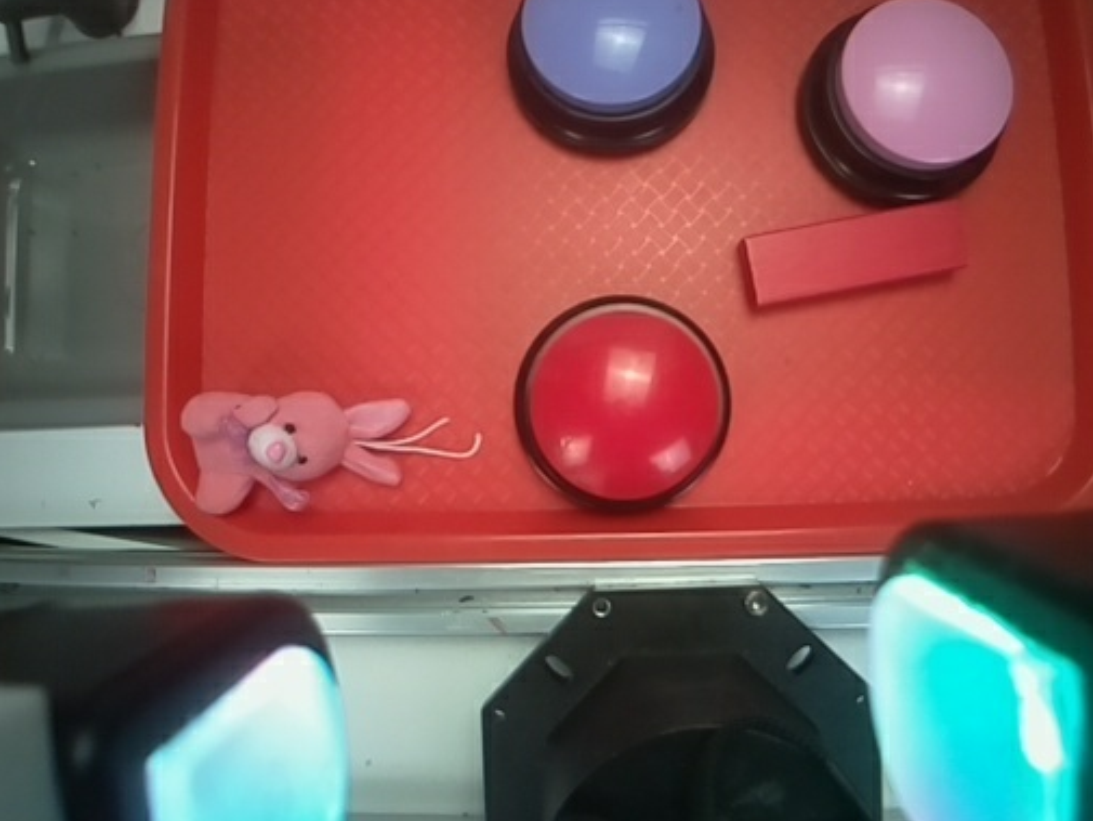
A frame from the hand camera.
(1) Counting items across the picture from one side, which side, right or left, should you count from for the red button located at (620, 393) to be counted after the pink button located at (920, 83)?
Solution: right
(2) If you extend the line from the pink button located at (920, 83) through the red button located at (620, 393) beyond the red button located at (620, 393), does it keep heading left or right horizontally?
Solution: left
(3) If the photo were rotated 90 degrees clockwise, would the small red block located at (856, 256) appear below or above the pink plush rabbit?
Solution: below
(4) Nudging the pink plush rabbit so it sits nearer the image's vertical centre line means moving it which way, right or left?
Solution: right
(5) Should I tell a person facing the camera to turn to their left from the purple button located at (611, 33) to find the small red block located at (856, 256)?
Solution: yes
